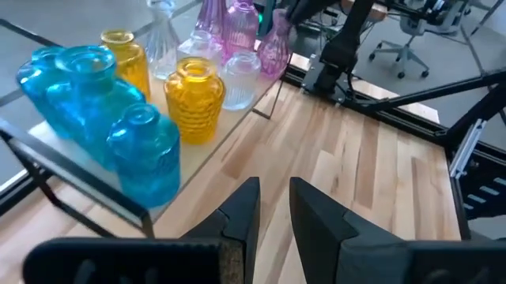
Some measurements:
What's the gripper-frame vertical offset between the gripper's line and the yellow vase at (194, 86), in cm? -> up by 1.8 centimeters
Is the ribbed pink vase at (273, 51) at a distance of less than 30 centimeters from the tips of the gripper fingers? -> no
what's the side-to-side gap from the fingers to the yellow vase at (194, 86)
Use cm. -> left by 8.0 centimeters
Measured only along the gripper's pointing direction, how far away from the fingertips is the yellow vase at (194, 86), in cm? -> about 19.9 centimeters
